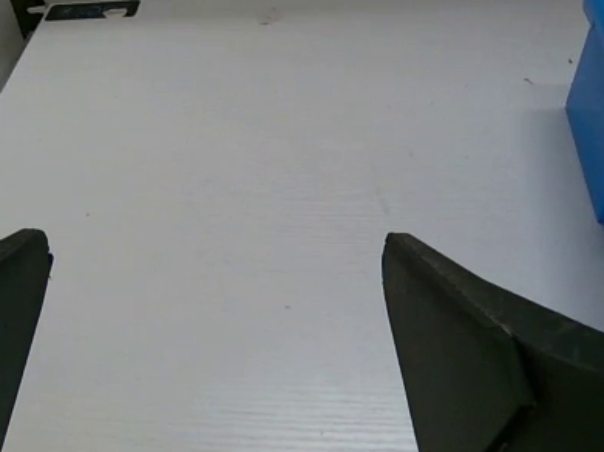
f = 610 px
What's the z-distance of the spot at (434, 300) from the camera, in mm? approximately 114mm
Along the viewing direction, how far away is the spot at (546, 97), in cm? approximately 53cm
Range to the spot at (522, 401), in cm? approximately 8cm
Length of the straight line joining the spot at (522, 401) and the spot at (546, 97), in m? approximately 0.50m
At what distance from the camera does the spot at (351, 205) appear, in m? approximately 0.47m
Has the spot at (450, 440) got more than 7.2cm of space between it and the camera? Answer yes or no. yes
